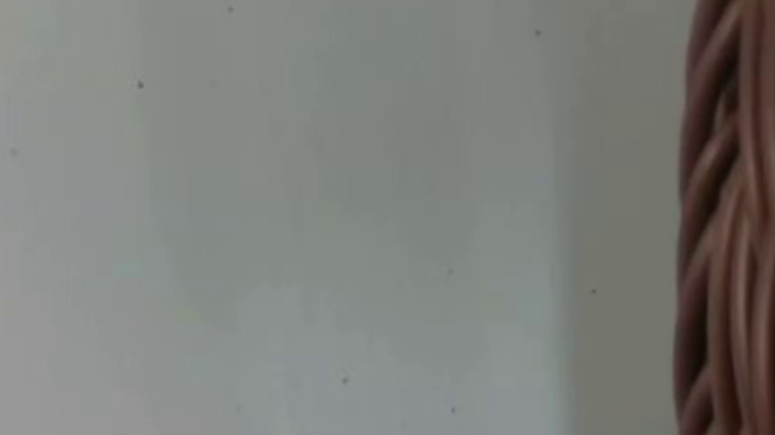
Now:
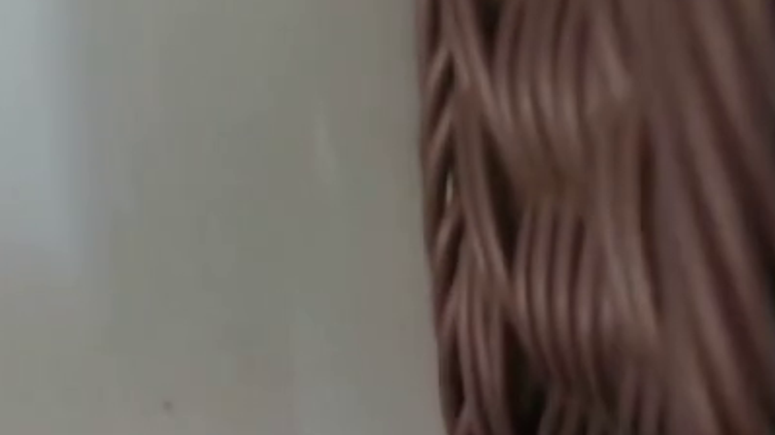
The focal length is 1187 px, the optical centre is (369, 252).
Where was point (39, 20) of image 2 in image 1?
out of view
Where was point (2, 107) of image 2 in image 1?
out of view
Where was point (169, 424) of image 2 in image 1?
out of view
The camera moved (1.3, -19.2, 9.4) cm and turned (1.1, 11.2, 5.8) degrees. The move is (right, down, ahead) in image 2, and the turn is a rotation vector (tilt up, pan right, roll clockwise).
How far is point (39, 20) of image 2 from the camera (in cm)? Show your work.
In image 1: out of view, so can't triangulate
Depth by eye ≈ 13.4 cm
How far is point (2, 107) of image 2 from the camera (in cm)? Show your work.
In image 1: out of view, so can't triangulate
Depth by eye ≈ 13.2 cm
